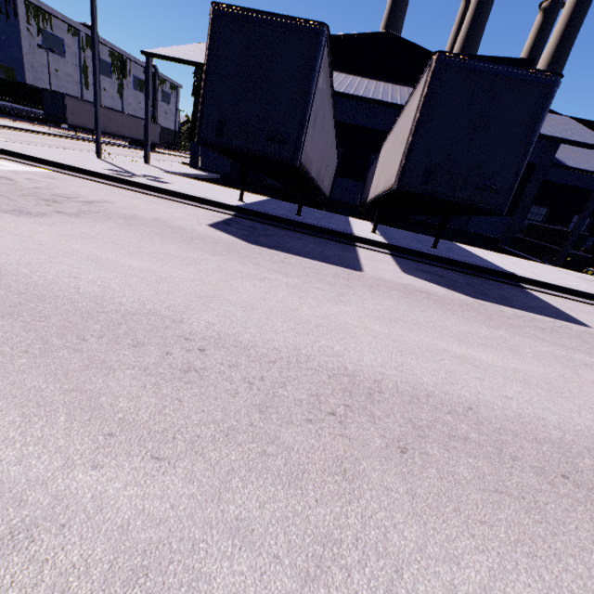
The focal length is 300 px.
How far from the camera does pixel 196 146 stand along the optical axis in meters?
22.3

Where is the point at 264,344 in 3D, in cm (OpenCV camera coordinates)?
(-33, 49, 304)

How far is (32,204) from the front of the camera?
19.2ft

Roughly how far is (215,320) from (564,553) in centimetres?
314

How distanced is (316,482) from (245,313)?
2144 mm

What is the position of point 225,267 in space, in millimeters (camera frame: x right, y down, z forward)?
(-1170, -482, 4895)

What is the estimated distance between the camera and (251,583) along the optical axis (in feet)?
4.24

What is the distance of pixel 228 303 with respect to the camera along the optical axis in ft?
12.2

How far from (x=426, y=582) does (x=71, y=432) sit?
206cm

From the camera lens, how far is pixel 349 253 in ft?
26.1

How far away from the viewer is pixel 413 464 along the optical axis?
2057mm

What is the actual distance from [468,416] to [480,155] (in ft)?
20.9

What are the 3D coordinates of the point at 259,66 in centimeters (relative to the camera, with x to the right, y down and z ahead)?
(-84, -517, 666)

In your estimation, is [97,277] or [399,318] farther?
[399,318]

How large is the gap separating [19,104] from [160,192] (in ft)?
146

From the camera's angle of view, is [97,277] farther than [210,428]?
Yes

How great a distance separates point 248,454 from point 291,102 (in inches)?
287

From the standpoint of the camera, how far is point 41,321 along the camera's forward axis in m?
2.62

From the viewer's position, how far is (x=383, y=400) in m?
2.62

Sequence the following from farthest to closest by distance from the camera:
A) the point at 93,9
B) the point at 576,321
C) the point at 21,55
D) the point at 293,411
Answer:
the point at 21,55, the point at 93,9, the point at 576,321, the point at 293,411

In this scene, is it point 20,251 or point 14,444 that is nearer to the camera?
point 14,444

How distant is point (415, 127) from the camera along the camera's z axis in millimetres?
6727

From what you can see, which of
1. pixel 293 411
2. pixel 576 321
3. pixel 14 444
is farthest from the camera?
pixel 576 321
